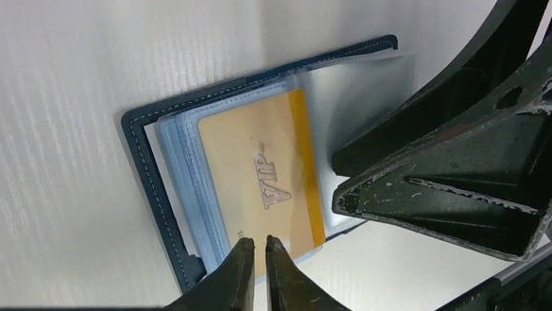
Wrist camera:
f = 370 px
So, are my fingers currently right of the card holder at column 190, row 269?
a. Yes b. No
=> a
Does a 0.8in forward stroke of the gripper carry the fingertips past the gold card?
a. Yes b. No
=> b
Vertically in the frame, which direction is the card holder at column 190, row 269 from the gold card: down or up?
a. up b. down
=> b
